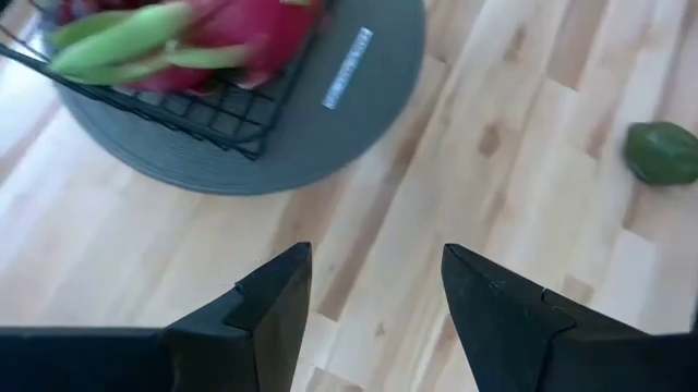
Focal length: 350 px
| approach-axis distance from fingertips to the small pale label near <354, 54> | 286 mm. |
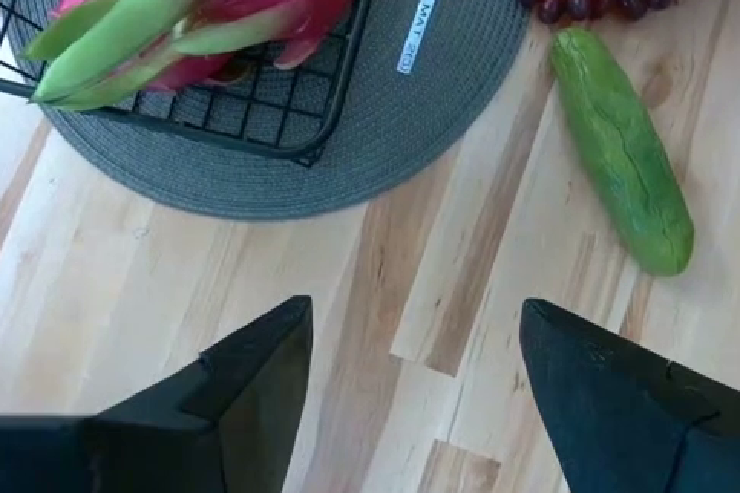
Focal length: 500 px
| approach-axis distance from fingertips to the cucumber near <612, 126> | 195 mm. |
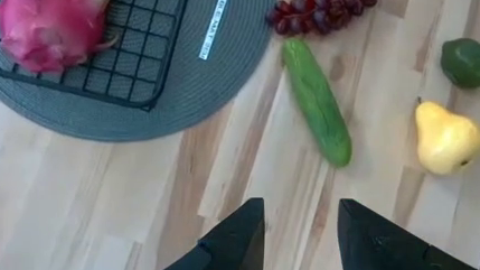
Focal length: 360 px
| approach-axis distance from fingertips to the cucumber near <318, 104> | 307 mm. |
